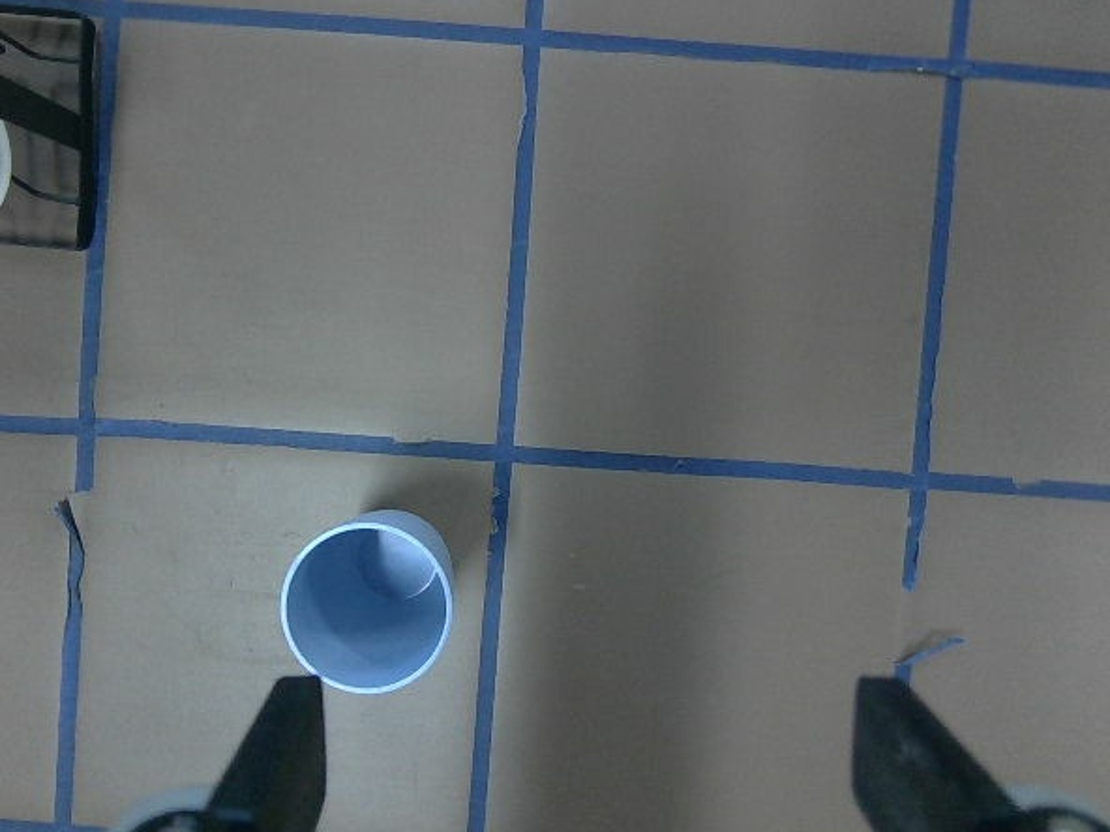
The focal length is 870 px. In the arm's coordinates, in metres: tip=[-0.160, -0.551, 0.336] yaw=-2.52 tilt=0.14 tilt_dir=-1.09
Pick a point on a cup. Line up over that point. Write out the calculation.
Cup: at (366, 593)
Going straight down, the gripper lands at: (531, 498)
Error right in the picture: about -0.095 m
Error up in the picture: about -0.051 m
Picture right, in the arm's axes = (cos(yaw), sin(yaw)) = (cos(-2.52), sin(-2.52)) = (-0.813, -0.582)
Picture up, in the arm's axes = (-sin(yaw), cos(yaw)) = (0.582, -0.813)
Move = error right * picture right + error up * picture up = -0.095 * (-0.813, -0.582) + (-0.051) * (0.582, -0.813) = (0.048, 0.097) m
New position = tip + move = (-0.160, -0.551) + (0.048, 0.097) = (-0.112, -0.454) m
Distance to move = sqrt(0.048^2 + 0.097^2) = 0.108 m
Lined up before the move (within 0.02 m)? 0.108 >= 0.02, so no
